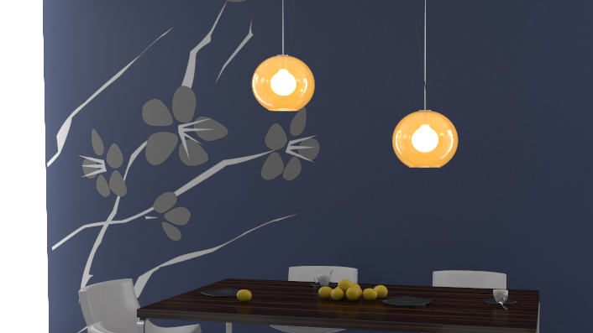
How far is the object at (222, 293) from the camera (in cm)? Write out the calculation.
Opposite edges: (201, 293), (238, 291)
Real size ≈ 21.4 cm
Apparent size = √((238 − 201)² + (293 − 291)²) = 37 px
Focal length ≈ 740 px
Distance = focal length × real size ÷ apparent size = 740 × 21.4 ÷ 37 = 428.0 cm
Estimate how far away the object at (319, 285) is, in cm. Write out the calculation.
Opposite edges: (310, 284), (337, 284)
Real size ≈ 17.0 cm
Apparent size = 337 − 310 = 27 px
Distance = focal length × real size ÷ apparent size = 740 × 17.0 ÷ 27 = 465.9 cm
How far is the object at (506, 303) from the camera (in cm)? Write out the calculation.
Opposite edges: (484, 302), (516, 302)
Real size ≈ 17.4 cm
Apparent size = 516 − 484 = 32 px
Distance = focal length × real size ÷ apparent size = 740 × 17.4 ÷ 32 = 402.4 cm
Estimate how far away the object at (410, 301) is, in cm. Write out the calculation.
Opposite edges: (383, 301), (431, 301)
Real size ≈ 26.0 cm
Apparent size = 431 − 383 = 48 px
Distance = focal length × real size ÷ apparent size = 740 × 26.0 ÷ 48 = 400.8 cm
